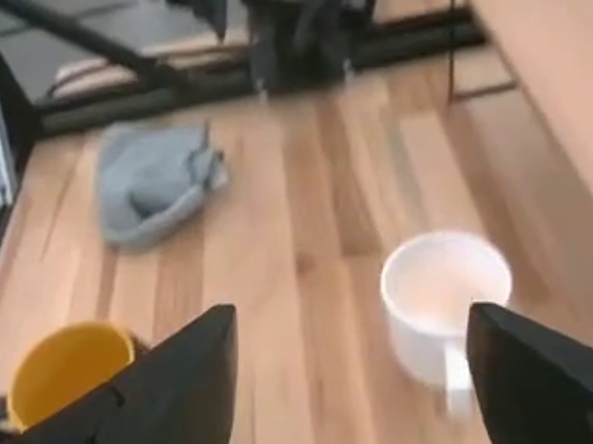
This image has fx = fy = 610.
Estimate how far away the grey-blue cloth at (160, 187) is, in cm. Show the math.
Actual size: about 12.5 cm
Edges: (98, 187), (218, 187)
Apparent size = 218 - 98 = 120 px
Distance from the camera = focal length * actual size / apparent size = 610 * 12.5 / 120 = 63.5 cm
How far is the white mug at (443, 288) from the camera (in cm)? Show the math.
Actual size: about 11.2 cm
Edges: (413, 377), (462, 233)
Apparent size = sqrt((462 - 413)^2 + (377 - 233)^2) = 152 px
Distance from the camera = focal length * actual size / apparent size = 610 * 11.2 / 152 = 44.9 cm
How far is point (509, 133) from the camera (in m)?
0.634
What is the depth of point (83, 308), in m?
0.585
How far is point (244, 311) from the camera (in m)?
0.545
